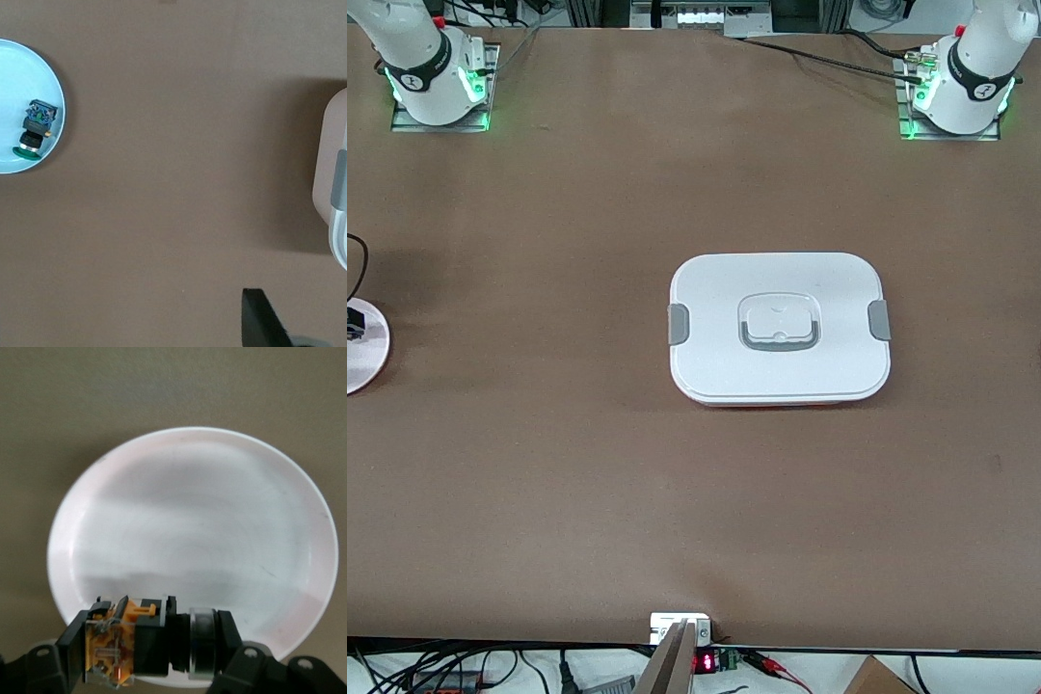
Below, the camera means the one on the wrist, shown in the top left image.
Q1. Measure how far the small blue-and-green component near (37, 128) is from the gripper's fingertips.
A1. ~16.6 inches

